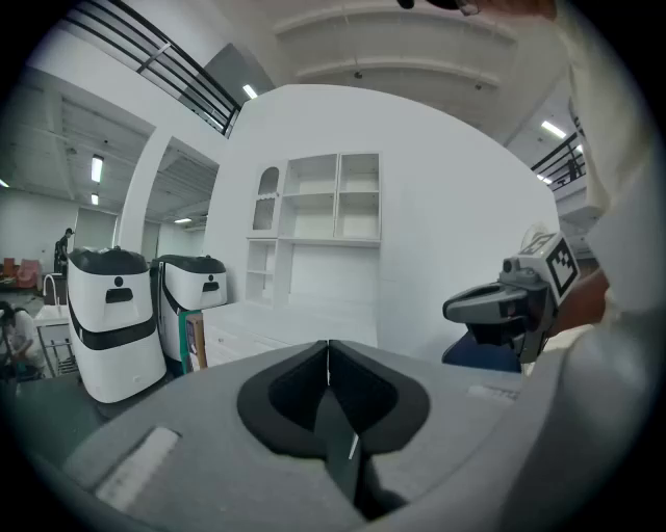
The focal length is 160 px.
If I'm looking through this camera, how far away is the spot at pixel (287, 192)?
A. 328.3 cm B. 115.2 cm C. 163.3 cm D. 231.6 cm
B
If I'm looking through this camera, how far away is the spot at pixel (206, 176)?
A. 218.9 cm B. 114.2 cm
A
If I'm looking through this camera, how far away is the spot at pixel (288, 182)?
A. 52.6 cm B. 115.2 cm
B
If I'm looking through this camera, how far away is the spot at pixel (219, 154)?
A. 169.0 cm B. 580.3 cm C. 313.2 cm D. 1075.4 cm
A
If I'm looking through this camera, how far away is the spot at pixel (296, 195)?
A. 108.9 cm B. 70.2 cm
A
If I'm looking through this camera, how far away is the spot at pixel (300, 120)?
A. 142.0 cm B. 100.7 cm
A
